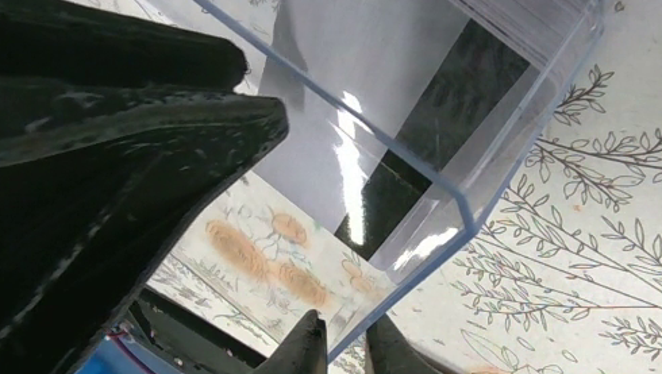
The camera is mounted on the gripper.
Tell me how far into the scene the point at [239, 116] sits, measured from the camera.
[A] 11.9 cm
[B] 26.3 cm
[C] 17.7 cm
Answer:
A
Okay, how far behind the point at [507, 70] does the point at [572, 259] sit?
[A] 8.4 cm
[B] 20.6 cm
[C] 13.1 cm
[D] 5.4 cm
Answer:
D
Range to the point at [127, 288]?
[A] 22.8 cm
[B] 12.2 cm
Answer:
B
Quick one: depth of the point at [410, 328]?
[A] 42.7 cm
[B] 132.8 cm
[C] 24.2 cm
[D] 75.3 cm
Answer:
C
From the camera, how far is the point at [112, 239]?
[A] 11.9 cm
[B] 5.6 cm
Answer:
A
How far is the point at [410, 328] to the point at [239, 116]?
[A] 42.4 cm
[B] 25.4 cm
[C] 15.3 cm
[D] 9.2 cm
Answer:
C
